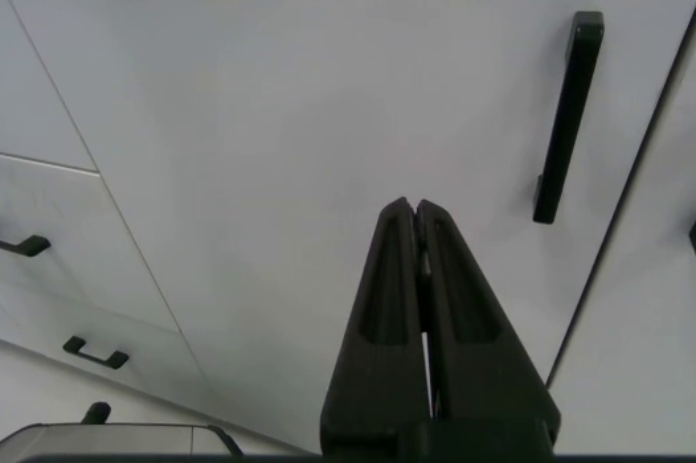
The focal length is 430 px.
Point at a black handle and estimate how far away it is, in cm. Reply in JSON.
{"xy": [588, 21], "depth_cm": 15.7}
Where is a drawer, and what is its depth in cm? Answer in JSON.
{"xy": [46, 200], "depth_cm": 40.5}
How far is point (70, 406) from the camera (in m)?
0.739
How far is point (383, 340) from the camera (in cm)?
7.7
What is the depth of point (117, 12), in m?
0.241
